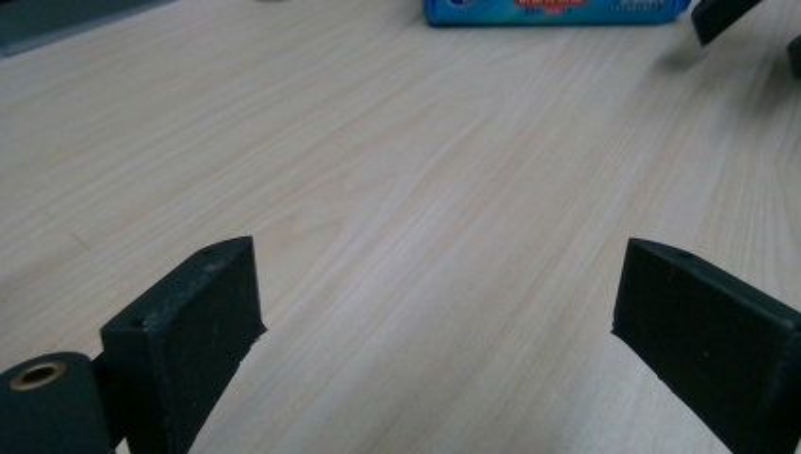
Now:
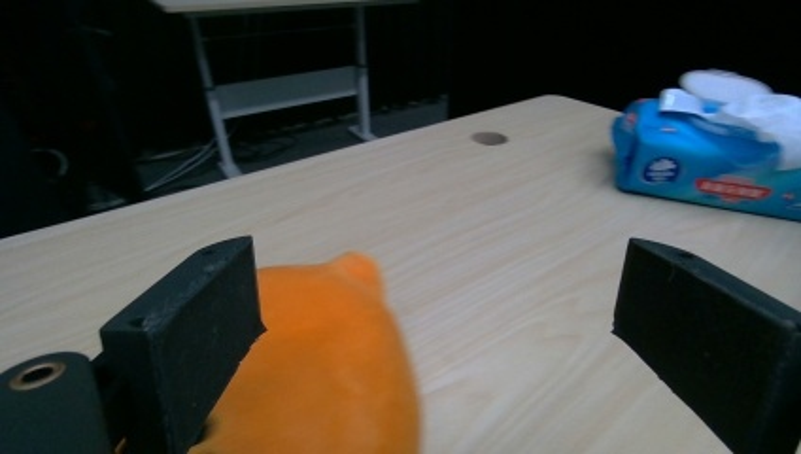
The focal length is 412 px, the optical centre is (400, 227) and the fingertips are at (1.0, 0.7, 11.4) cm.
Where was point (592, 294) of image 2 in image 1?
[372, 160]
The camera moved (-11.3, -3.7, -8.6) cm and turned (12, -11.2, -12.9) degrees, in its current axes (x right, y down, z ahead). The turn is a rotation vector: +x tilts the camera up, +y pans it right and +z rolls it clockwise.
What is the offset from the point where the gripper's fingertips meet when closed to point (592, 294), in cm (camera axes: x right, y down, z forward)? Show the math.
In image 1: (372, 160)
Lens distortion: small
Without the rotation = (372, 160) rotated by (-12, 11.2, 12.9) degrees = (458, 251)
Shift in x = 458 - 592 = -134 px
Pixels from centre = 458 - 400 = 58 px
Depth = (focal length * move right - pixels from centre * move ahead) / shift = (412 * (-11.3) - 58 * (-8.6)) / (-134) = (-4655.6 - (-498.8)) / (-134) = -4156.8 / (-134) = 31.0 cm
Right of the camera = (x - centre x) * depth / focal length = (592 - 400) * 31.0 / 412 = 14.4 cm
Down from the camera = (y - centre y) * depth / focal length = (294 - 227) * 31.0 / 412 = 5.0 cm
From the fingertips = (right, down, depth) - fingertips = (14.4, 5.0, 31.0) - (1.0, 0.7, 11.4) = (13.4, 4.3, 19.6) cm
Between the fingers? no
